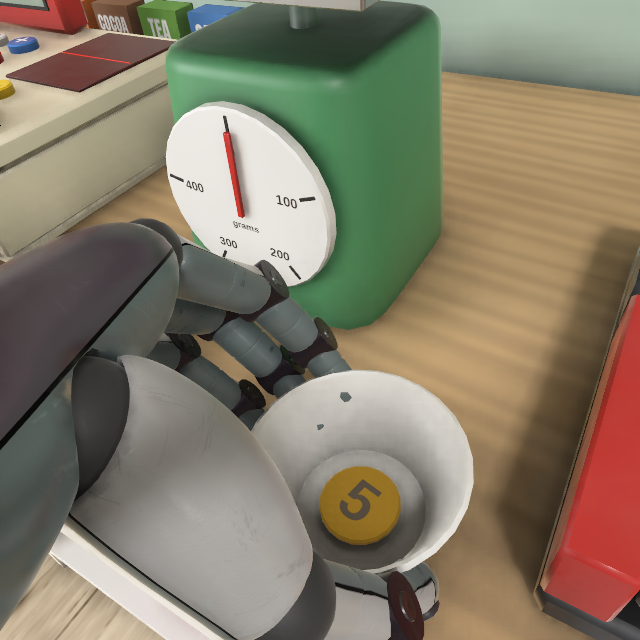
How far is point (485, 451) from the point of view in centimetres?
21.5

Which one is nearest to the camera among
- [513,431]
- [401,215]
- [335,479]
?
[335,479]

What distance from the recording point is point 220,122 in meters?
0.22

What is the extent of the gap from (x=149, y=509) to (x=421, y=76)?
8.70 inches

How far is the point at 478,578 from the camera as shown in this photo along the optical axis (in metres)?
0.18

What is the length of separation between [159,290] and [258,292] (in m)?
0.06

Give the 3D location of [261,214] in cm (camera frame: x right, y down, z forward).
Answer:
(-2.6, -4.7, 24.0)

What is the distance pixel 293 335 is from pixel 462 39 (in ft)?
1.40

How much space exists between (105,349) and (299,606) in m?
0.06

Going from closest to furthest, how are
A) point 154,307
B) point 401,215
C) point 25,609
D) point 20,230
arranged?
point 154,307, point 401,215, point 20,230, point 25,609

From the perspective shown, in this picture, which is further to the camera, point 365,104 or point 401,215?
point 401,215

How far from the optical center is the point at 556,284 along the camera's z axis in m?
0.28

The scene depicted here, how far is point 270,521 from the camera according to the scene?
0.09m

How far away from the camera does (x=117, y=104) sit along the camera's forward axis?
35.6 centimetres

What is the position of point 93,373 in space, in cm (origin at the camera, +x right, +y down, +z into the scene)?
(-3.4, 0.8, 8.1)

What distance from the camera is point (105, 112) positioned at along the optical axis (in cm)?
35.1

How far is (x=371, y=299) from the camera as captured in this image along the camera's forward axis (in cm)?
26.1

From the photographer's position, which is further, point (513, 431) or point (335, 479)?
point (513, 431)

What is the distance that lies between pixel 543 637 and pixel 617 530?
0.160 ft

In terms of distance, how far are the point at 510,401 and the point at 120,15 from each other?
49.4cm

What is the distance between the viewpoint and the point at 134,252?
10.7 cm

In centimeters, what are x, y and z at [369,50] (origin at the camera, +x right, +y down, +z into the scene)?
(1.9, -10.5, 20.9)

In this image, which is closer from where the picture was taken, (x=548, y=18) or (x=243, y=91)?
(x=243, y=91)
